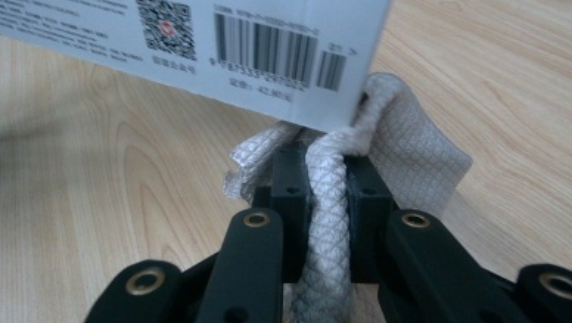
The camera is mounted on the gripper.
Operator: camera to pixel (83, 112) distance pls
Robot: The camera is 10.1 inches from pixel (83, 112).
Operator: Note to self: check how much farther pixel (571, 61) is from the camera than pixel (319, 142).
Robot: Estimated 4.6 inches.
Operator: Guess how far pixel (472, 155) is from the lens.
Robot: Somewhere near 7.2 inches.
Operator: Looking at this photo, is pixel (549, 224) or pixel (544, 37) farther from where the picture was taken?
Robot: Pixel (544, 37), I'd say.
Operator: Give me the range from the camera to pixel (465, 71).
Robot: Looks like 8.7 inches.
Operator: Please give distance of pixel (571, 61) from pixel (544, 37).
Robot: Looks like 1.1 inches.
